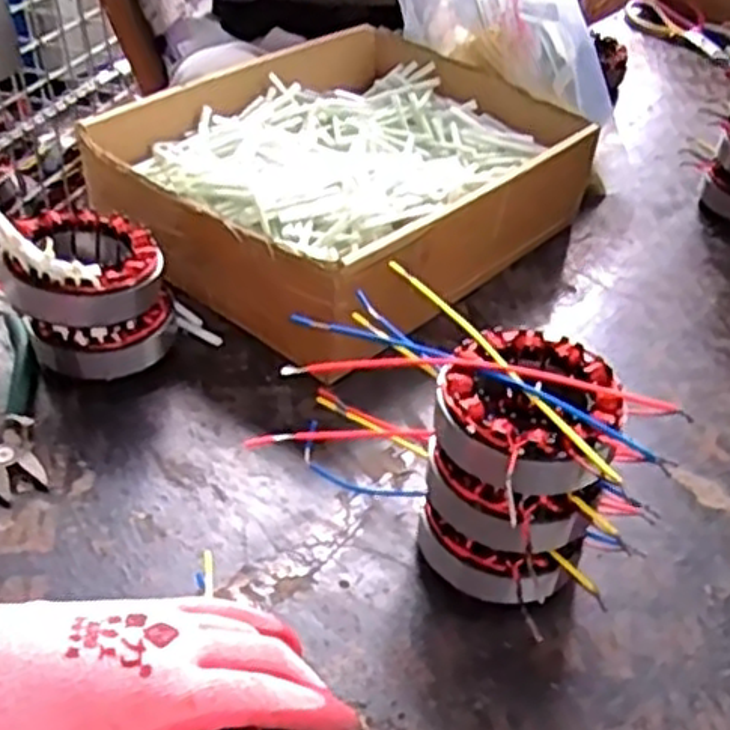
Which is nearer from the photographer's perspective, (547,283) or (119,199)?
(119,199)

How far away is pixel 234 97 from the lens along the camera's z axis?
2.333 ft

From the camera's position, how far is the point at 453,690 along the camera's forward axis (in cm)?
41.7

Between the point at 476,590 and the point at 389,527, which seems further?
the point at 389,527

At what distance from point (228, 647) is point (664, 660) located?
224 mm

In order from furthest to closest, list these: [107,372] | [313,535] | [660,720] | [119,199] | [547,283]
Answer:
[547,283] → [119,199] → [107,372] → [313,535] → [660,720]

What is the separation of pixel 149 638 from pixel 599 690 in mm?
217

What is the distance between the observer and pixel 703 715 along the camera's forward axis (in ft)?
1.354

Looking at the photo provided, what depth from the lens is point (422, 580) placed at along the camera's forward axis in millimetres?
467

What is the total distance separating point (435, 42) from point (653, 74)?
321mm

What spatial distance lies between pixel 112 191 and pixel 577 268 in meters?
0.351

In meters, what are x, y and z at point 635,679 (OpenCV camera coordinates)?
(0.133, 0.154, 0.425)

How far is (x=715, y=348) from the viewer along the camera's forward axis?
2.096ft

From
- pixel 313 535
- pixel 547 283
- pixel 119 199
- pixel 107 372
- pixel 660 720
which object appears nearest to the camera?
pixel 660 720

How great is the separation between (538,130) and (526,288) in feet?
0.439

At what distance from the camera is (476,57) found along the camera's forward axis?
0.801m

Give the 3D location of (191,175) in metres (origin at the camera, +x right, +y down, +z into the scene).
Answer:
(-0.115, -0.125, 0.614)

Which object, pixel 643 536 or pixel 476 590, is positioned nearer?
pixel 476 590

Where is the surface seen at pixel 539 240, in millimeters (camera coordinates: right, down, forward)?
(140, -99, 717)

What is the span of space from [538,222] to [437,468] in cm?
31.5

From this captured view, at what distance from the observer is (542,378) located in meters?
0.413

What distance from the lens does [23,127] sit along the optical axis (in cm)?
126.3

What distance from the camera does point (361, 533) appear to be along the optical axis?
488mm
